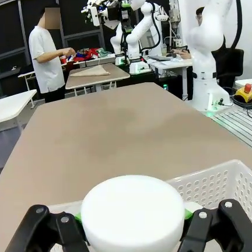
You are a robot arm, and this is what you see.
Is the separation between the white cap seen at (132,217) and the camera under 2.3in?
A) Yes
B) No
B) No
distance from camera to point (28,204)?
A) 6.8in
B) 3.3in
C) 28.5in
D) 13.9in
D) 13.9in
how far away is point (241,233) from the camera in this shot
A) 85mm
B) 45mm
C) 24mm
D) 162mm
A) 85mm
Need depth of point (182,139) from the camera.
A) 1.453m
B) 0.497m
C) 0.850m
B) 0.497m
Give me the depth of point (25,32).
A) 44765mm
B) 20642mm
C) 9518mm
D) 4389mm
D) 4389mm
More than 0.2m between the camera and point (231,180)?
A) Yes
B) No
A) Yes
